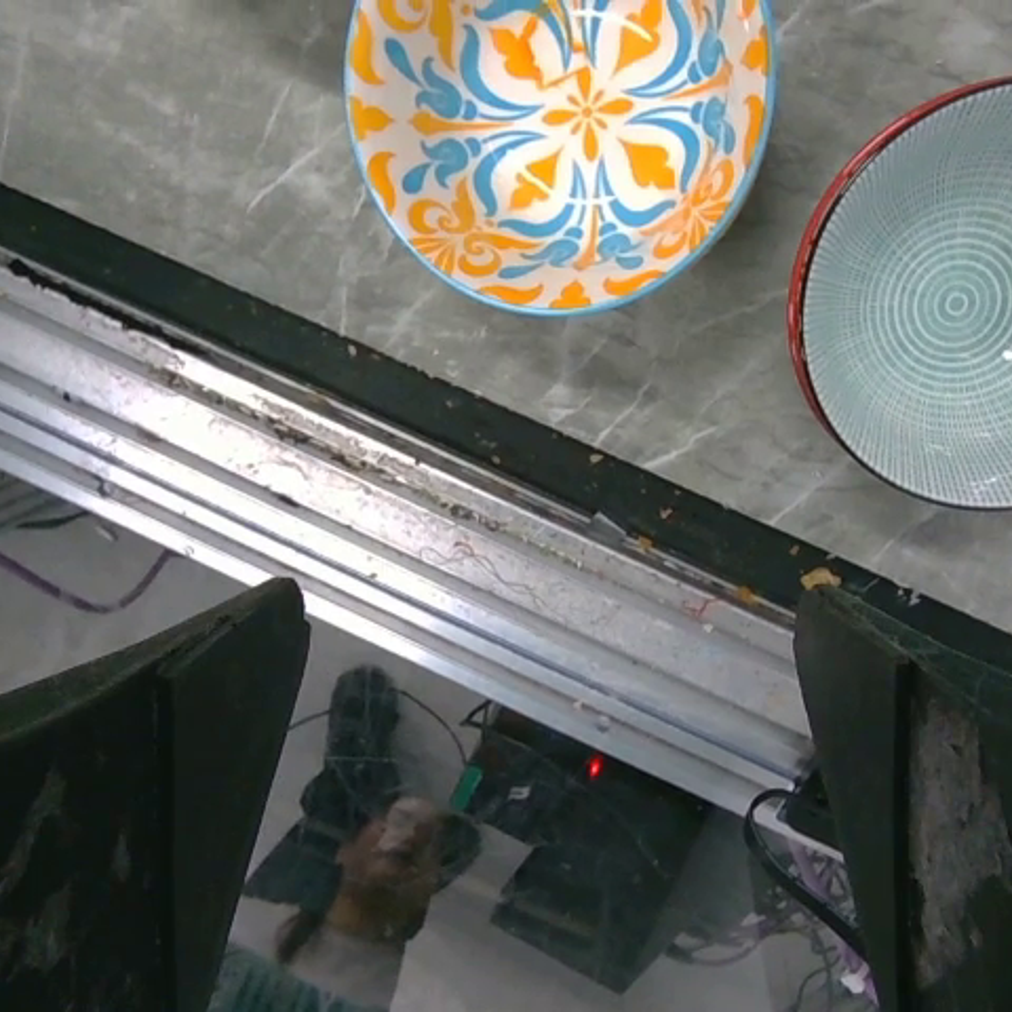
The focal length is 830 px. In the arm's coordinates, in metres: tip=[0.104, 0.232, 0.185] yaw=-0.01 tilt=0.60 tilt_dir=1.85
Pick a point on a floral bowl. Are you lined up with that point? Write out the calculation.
Floral bowl: at (557, 152)
Spot straight below the gripper: (662, 404)
Error right in the image: about -0.035 m
Error up in the image: about 0.087 m
Image right, in the arm's axes = (cos(yaw), sin(yaw)) = (cos(-0.01), sin(-0.01)) = (1.000, -0.010)
Image up, in the arm's axes = (-sin(yaw), cos(yaw)) = (0.010, 1.000)
Move = error right * image right + error up * image up = -0.035 * (1.000, -0.010) + 0.087 * (0.010, 1.000) = (-0.034, 0.087) m
Target = tip + move = (0.104, 0.232) + (-0.034, 0.087) = (0.070, 0.319) m
Length of the move = sqrt((-0.034)^2 + 0.087^2) = 0.093 m
Lined up (within 0.02 m)? 0.093 >= 0.02, so no
